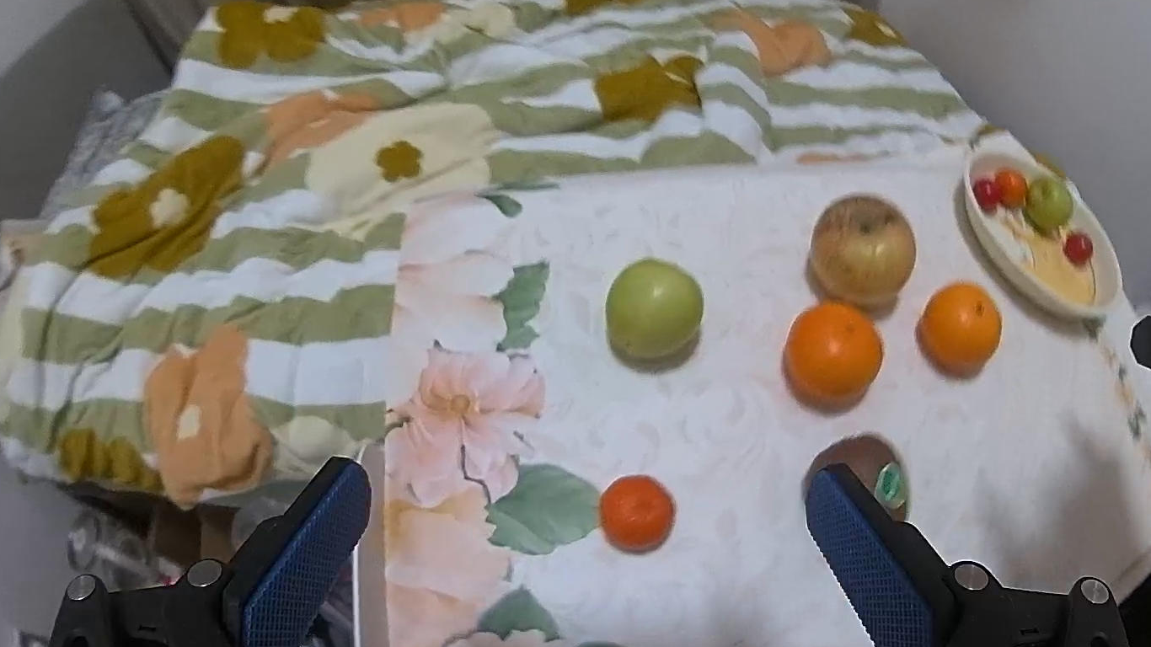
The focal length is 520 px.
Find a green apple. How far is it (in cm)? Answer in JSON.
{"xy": [652, 307], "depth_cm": 26.9}
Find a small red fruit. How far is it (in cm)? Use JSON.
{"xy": [984, 189], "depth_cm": 35.0}
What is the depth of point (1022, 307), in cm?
31.2
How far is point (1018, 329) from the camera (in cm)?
30.0
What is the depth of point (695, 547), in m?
0.239
